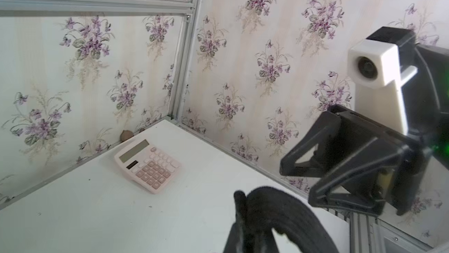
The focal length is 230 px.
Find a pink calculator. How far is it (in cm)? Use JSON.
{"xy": [150, 167], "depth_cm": 62.8}
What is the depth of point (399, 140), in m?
0.203
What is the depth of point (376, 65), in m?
0.181
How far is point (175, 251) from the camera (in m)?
0.484
